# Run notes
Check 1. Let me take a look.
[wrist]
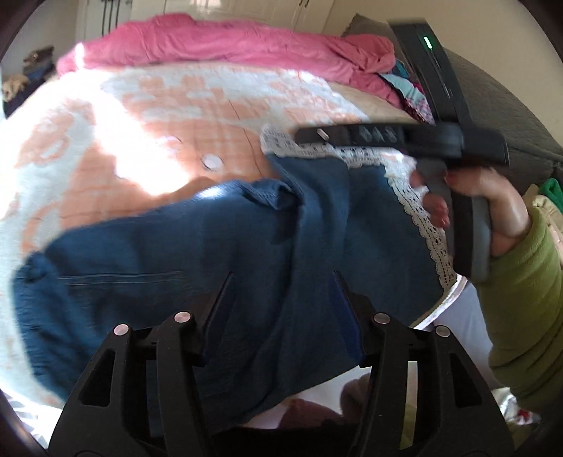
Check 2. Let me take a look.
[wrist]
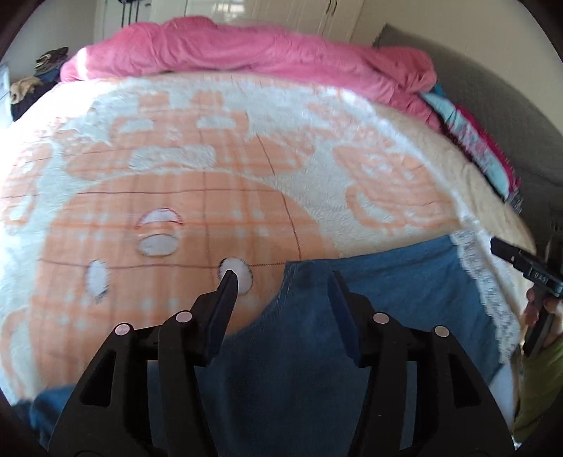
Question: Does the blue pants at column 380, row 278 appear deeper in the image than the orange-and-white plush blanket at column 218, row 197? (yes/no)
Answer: No

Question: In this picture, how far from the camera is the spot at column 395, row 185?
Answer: 30.2 centimeters

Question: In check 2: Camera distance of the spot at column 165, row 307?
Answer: 12.8 centimeters

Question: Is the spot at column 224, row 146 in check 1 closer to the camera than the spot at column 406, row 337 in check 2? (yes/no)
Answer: No

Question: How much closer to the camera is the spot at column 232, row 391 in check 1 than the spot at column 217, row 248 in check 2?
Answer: 6.7 centimeters

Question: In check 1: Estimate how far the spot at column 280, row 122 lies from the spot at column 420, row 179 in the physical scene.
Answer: 28.5 centimeters

